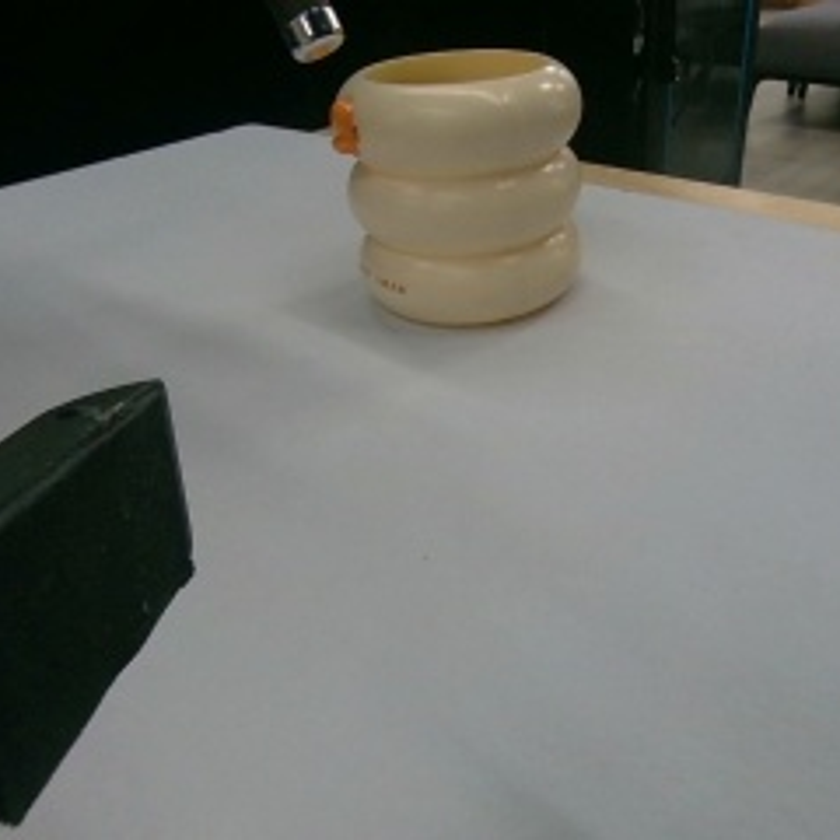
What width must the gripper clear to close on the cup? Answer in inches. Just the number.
3.7
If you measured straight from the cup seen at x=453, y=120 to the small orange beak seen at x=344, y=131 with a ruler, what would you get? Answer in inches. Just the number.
1.9
